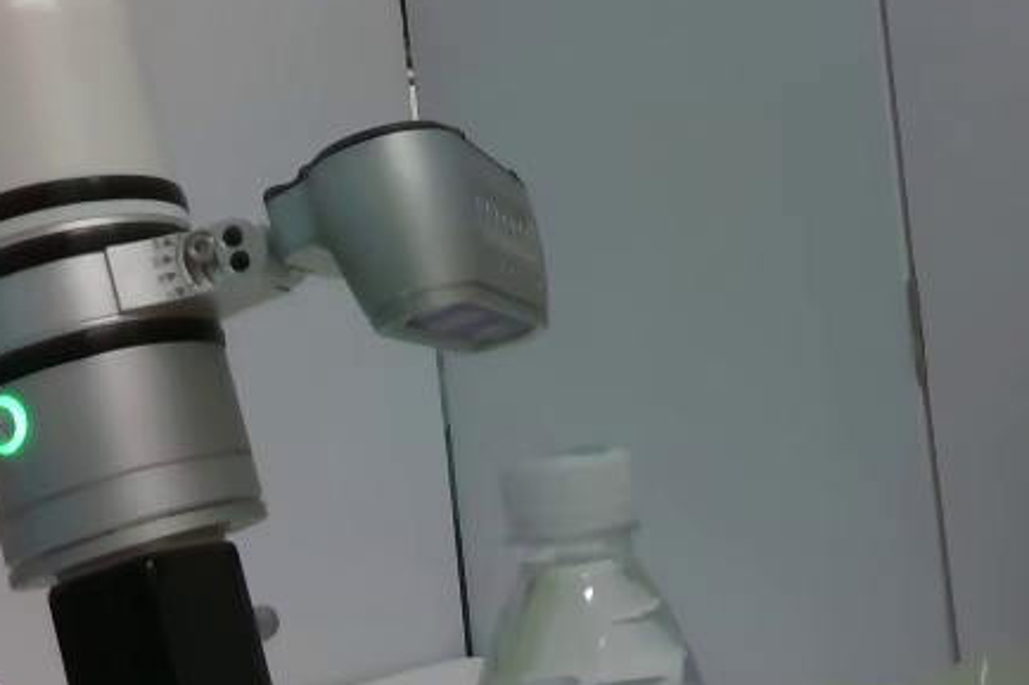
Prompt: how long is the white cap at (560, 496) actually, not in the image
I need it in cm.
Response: 2.9 cm.

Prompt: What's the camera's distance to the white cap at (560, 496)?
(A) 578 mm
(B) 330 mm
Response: (B) 330 mm

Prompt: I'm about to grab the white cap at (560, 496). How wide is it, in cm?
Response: 1.9 cm.

